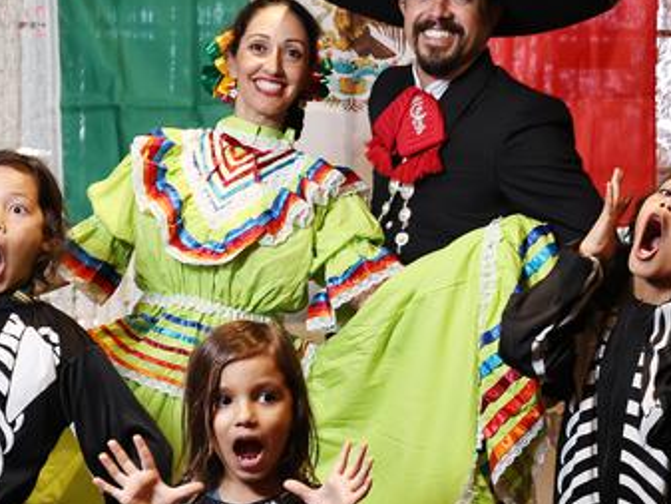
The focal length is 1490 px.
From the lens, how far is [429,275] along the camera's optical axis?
8.28ft

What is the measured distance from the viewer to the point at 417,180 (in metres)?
2.67

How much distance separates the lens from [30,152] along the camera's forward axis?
383 cm

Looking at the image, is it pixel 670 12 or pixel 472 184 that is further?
pixel 670 12

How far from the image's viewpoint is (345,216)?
2666mm

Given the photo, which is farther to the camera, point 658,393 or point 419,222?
point 419,222

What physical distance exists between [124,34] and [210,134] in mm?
1090

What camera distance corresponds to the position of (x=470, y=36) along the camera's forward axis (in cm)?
264

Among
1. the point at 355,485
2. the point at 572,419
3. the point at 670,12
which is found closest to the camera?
the point at 355,485

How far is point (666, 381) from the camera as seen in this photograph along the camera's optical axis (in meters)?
2.19

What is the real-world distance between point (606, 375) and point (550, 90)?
150 cm

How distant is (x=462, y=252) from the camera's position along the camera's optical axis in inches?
98.3

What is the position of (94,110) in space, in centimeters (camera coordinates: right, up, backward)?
(-61, 36, -374)

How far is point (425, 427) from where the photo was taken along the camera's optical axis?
8.28 feet

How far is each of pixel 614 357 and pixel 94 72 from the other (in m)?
1.88

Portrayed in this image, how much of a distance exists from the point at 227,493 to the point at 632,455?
0.62m

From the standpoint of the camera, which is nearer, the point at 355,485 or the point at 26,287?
the point at 355,485

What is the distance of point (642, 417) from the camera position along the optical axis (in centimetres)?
224

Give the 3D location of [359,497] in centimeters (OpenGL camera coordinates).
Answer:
(3, -33, -200)

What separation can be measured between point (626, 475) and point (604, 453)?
48 mm

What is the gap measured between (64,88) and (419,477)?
1674 mm

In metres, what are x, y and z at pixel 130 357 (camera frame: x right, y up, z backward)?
(-0.36, -0.19, -2.61)

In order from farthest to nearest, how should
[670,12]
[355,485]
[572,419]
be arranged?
[670,12]
[572,419]
[355,485]
